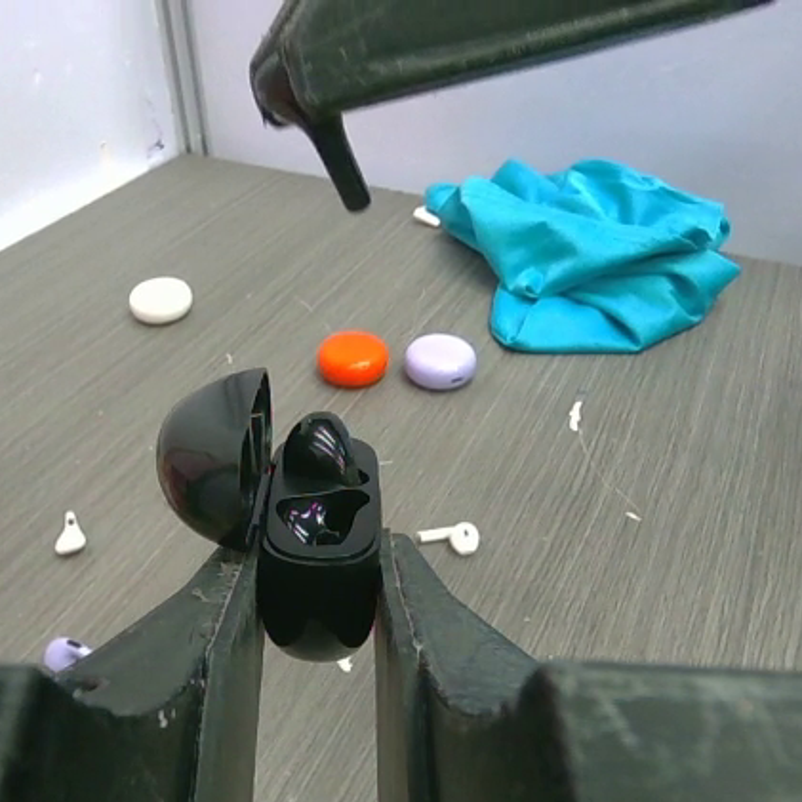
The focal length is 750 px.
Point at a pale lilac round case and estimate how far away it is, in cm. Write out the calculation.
Location: (441, 360)
Endpoints: (406, 361), (475, 361)
Span in pixels = 475 − 406 = 69 px
Real span ≈ 4.6 cm
Distance from the camera = focal length × real span ÷ span in pixels = 750 × 4.6 ÷ 69 = 50.0 cm
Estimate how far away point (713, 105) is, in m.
0.619
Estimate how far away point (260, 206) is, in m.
0.757
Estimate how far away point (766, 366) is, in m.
0.513
